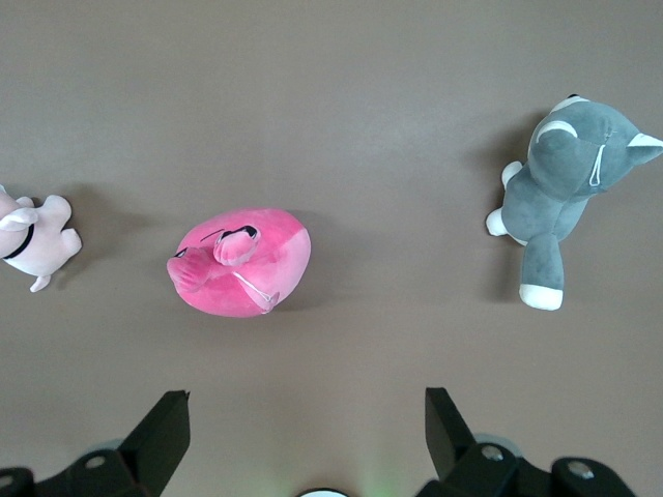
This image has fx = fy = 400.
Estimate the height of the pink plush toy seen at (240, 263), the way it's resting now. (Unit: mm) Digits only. 200
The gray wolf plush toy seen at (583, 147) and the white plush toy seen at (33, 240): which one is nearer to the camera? gray wolf plush toy
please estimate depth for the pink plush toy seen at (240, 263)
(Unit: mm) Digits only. 451
